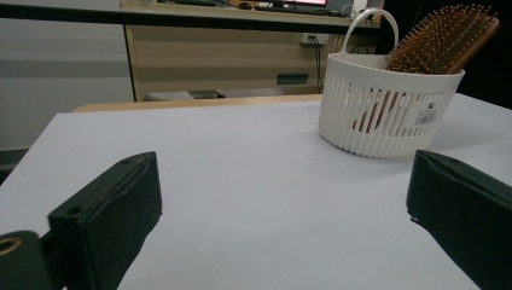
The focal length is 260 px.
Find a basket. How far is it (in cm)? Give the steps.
Position in the image: (383, 109)
Edge pixels: (328, 62), (441, 119)
Span in pixels = √((441 - 328)² + (119 - 62)²) = 127 px
Physical span ≈ 14.4 cm
Depth = focal length × physical span / span in pixels = 260 × 14.4 / 127 = 29.5 cm
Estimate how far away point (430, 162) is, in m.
0.082
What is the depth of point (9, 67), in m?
1.070
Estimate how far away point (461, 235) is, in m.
0.072
